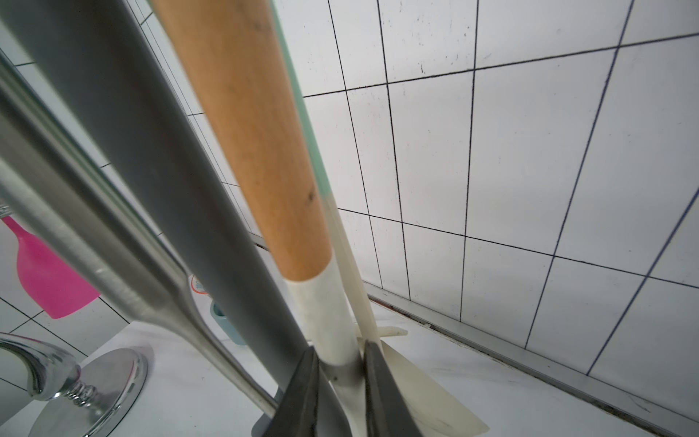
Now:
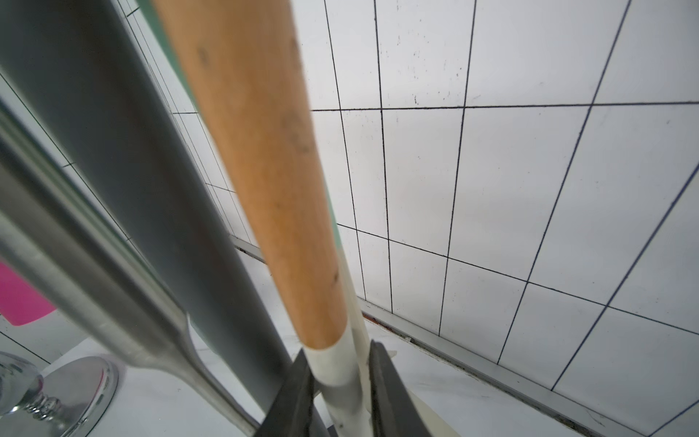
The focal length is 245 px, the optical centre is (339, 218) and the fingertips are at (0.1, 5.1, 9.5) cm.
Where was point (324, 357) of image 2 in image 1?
[307, 291]
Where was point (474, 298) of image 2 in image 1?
[496, 279]
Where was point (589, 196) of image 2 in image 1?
[621, 151]
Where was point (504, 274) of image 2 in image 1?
[527, 249]
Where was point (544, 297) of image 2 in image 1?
[574, 271]
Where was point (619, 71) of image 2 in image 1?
[648, 6]
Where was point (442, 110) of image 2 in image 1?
[451, 76]
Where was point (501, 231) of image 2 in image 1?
[521, 202]
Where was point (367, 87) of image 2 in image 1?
[371, 63]
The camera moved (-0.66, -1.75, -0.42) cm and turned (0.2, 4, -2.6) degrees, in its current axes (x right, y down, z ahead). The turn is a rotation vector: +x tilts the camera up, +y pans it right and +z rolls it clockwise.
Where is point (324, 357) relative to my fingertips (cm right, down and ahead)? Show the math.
In image 1: (307, 291)
Lens distortion: small
Without the rotation = (307, 291) rotated by (-0.2, -4, 2.6) degrees = (286, 291)
Shift in y = 291 - 357 = -66 px
Pixels from centre = 291 - 218 = 73 px
Depth = (focal length * move down - pixels from centre * move ahead) / shift = (245 * (-1.75) - 73 * (-0.42)) / (-66) = (-428.75 - (-30.66)) / (-66) = -398.09 / (-66) = 6.0 cm
Right of the camera: about -0.4 cm
Down from the camera: about 3.2 cm
From the fingertips = (right, down, depth) - fingertips = (-0.4, 3.2, 6.0) - (0.1, 5.1, 9.5) = (-0.5, -1.9, -3.5) cm
Between the fingers? no
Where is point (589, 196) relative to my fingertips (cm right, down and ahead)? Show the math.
In image 1: (621, 151)
Lens distortion: small, but non-square pixels can throw off triangulation
Depth by eye: about 18.5 cm
Right of the camera = (x - centre x) * depth / focal length = (589 - 339) * 18.5 / 245 = 18.9 cm
Down from the camera = (y - centre y) * depth / focal length = (196 - 218) * 18.5 / 245 = -1.7 cm
From the fingertips = (right, down, depth) - fingertips = (18.9, -1.7, 18.5) - (0.1, 5.1, 9.5) = (18.8, -6.8, 9.0) cm
Between the fingers? no
